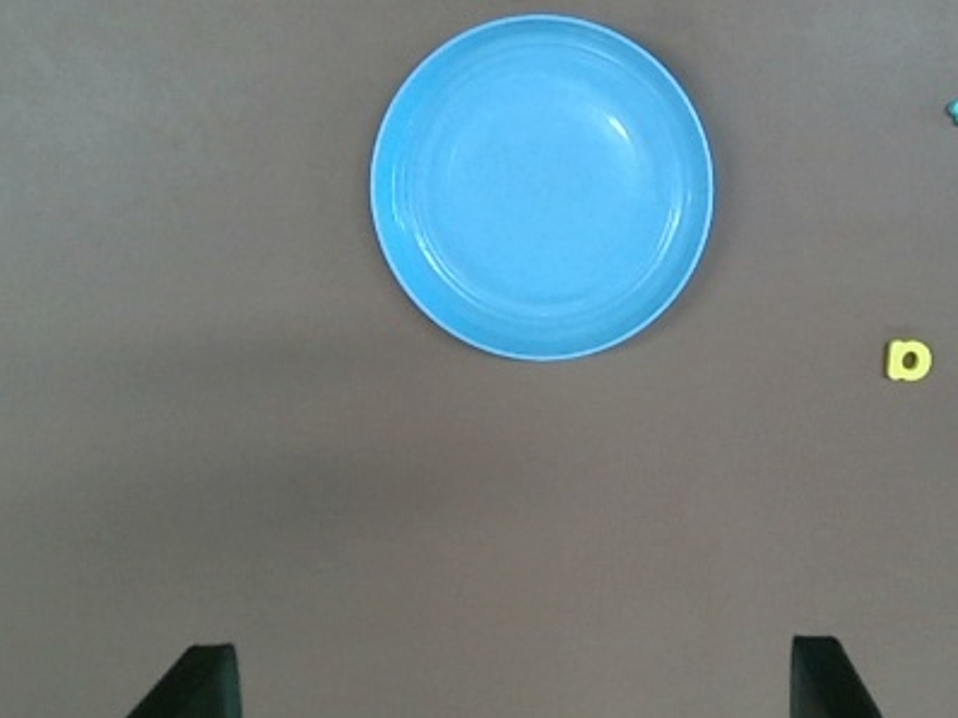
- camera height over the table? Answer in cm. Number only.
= 56.3
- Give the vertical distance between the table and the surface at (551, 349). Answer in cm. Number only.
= 1.9
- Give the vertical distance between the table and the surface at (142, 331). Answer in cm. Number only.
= 0.0
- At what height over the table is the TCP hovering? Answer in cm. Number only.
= 41.1
